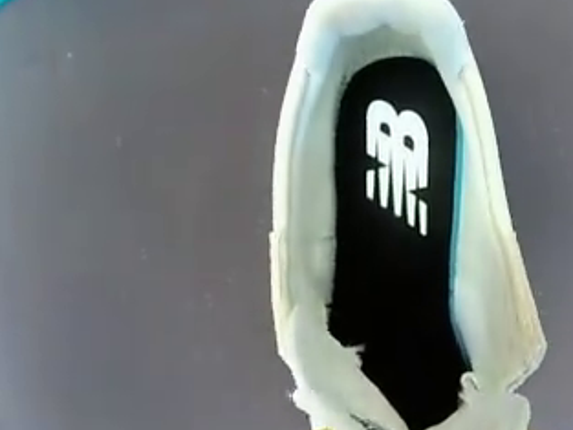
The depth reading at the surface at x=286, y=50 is 21.3 cm.
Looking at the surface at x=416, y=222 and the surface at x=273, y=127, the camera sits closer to the surface at x=416, y=222.
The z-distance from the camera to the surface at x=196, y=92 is 22.9 cm.
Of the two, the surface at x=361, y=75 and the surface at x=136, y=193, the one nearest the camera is the surface at x=361, y=75.
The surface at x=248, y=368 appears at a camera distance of 23.9 cm.
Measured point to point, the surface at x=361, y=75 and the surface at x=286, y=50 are 6.8 cm apart.
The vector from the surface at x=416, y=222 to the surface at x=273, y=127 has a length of 10.0 cm.
